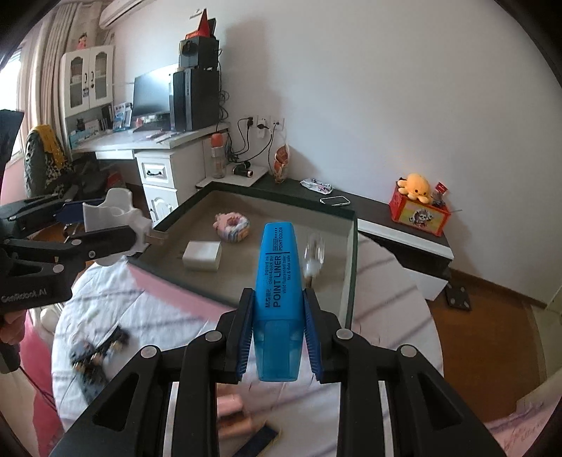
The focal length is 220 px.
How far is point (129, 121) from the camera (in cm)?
138.0
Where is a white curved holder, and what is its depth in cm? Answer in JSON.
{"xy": [118, 211], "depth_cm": 13.1}
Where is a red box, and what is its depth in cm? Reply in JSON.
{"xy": [428, 218], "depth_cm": 93.7}
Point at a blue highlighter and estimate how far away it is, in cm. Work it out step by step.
Pixel: (278, 305)
Opposite edges: (254, 301), (302, 301)
Apparent span = 302 - 254 = 48 px
Real span ~ 2.3 cm
Distance from the camera = focal length * real span / apparent span = 220 * 2.3 / 48 = 10.5 cm
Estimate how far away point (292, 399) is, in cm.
16.8
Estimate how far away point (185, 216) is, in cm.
33.4
